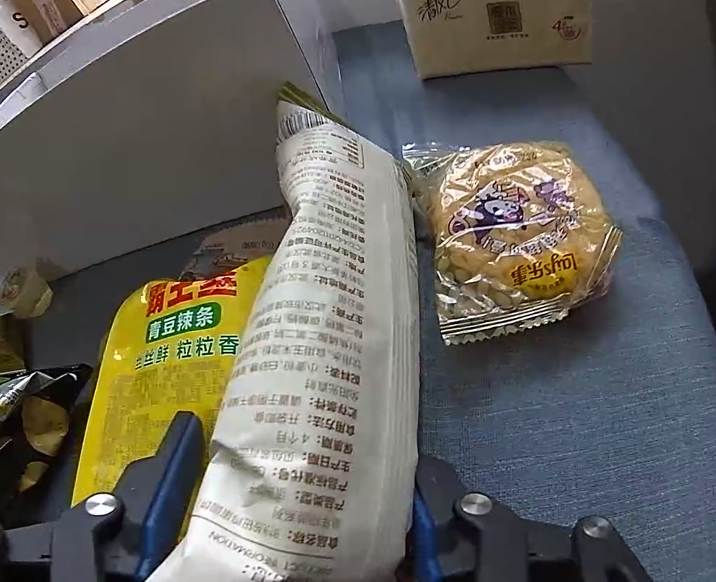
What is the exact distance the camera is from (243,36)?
15.1 cm

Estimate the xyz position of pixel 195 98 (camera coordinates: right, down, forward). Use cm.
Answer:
(-7.1, -9.0, 17.1)

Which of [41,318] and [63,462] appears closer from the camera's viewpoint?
[63,462]

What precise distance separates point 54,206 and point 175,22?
14.2 cm

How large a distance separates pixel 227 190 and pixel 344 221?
0.125 meters

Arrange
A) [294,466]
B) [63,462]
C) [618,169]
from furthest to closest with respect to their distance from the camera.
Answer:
[618,169] > [63,462] > [294,466]

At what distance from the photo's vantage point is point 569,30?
0.741 feet

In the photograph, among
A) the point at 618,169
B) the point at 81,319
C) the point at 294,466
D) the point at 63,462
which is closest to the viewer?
the point at 294,466

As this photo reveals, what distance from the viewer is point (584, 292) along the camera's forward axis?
13.8 centimetres

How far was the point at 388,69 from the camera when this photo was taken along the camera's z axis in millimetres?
298

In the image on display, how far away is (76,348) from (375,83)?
27.3 centimetres

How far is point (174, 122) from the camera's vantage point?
180 mm

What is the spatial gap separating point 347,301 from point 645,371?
0.386ft

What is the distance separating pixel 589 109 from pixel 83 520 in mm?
302

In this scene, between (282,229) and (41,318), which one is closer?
(282,229)

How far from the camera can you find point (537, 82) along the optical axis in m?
0.248

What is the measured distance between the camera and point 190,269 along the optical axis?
0.190 meters

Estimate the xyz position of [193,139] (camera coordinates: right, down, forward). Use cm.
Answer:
(-7.8, -7.6, 19.0)

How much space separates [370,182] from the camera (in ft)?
0.449

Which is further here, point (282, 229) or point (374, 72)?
point (374, 72)

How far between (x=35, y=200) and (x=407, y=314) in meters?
0.233

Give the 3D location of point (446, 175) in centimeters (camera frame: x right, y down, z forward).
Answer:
(4.0, -5.1, 18.1)

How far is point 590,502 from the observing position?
4.38 inches
